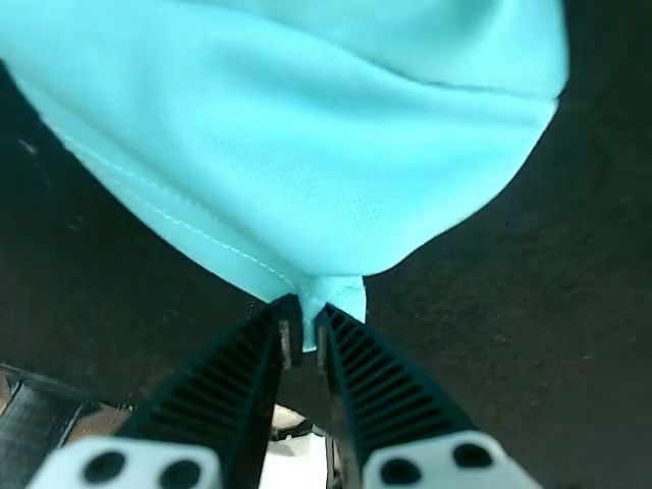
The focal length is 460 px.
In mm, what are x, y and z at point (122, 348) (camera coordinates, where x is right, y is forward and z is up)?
(-98, 230, -55)

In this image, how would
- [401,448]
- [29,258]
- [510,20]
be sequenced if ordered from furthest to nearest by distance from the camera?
[29,258] > [510,20] > [401,448]

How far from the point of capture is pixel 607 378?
204mm

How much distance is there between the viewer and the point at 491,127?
0.127 m

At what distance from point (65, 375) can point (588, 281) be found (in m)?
0.256

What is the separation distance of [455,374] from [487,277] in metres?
0.062

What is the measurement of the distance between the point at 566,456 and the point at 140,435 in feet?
0.817

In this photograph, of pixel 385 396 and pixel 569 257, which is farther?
pixel 569 257

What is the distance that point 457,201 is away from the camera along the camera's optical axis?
137mm

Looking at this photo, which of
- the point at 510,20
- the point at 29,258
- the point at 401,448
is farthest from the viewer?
the point at 29,258

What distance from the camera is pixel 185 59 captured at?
0.394ft

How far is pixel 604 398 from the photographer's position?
21.4cm

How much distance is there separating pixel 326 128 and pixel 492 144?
4.6 cm

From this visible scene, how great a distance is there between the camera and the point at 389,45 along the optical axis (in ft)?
0.382

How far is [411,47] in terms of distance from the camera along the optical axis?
0.116 meters

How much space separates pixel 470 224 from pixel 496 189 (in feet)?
0.079

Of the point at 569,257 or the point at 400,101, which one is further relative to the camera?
the point at 569,257

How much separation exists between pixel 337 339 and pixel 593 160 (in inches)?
3.73

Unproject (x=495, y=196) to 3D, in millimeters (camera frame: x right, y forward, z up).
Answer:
(57, 151, 14)

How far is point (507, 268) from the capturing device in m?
0.171

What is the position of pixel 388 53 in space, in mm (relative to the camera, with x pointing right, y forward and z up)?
(17, 117, 47)

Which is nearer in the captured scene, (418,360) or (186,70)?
(186,70)

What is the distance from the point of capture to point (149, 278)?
0.646 feet
